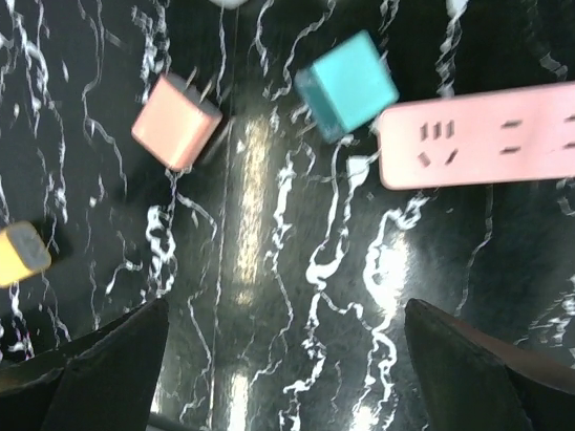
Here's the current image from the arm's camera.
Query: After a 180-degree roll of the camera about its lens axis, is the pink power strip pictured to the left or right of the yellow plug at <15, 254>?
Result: Left.
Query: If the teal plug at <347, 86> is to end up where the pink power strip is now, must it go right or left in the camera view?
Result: Right.
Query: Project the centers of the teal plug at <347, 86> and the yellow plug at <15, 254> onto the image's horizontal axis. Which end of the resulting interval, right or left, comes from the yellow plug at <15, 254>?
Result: Left.
